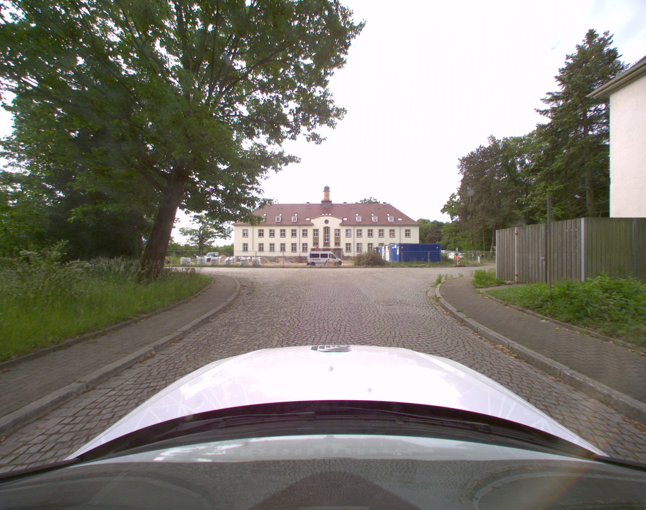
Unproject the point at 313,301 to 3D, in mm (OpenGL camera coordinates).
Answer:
(-449, -1527, -7759)

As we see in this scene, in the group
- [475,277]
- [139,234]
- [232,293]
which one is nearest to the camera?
[232,293]

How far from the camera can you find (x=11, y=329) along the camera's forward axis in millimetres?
3858

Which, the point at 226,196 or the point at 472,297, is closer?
the point at 472,297

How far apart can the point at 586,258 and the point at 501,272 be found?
153 inches

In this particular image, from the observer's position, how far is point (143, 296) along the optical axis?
6.64m

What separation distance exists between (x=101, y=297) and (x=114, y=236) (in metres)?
9.17

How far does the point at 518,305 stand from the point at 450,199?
237 feet

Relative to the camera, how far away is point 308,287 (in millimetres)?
11233

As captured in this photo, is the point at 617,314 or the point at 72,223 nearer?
the point at 617,314

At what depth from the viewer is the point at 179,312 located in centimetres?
626

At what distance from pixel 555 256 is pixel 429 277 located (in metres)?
8.35

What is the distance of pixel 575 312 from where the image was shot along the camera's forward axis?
506 centimetres

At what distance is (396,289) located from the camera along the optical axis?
10.8 m

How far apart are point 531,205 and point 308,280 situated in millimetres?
20352

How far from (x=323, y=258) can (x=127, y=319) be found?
104 feet

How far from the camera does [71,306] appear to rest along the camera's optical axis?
5.16 meters

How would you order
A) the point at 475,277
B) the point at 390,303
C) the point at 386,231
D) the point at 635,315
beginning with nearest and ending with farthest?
the point at 635,315
the point at 390,303
the point at 475,277
the point at 386,231

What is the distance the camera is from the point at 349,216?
67690 mm

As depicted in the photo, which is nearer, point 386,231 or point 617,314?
point 617,314

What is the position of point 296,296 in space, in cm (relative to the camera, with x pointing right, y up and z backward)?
(-114, -157, -901)

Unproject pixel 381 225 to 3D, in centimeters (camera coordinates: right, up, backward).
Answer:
(1462, 744, -6526)

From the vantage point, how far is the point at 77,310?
5144 millimetres
